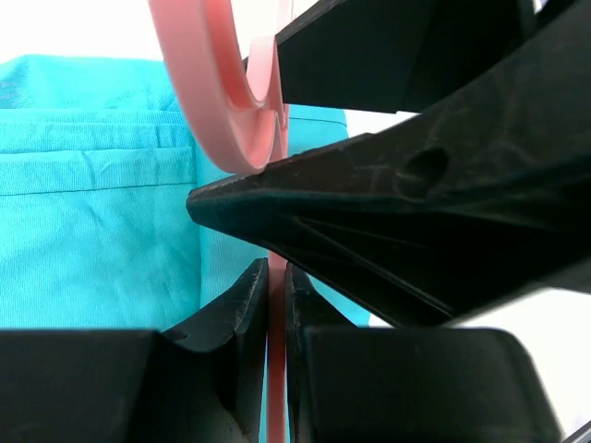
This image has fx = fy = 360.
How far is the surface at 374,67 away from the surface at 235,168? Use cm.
7.3cm
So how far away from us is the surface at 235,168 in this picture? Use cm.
7.2cm
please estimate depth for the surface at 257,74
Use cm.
9.0cm
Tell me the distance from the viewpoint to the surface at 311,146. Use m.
0.233m
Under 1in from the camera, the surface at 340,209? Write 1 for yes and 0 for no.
0
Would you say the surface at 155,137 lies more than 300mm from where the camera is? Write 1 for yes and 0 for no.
0
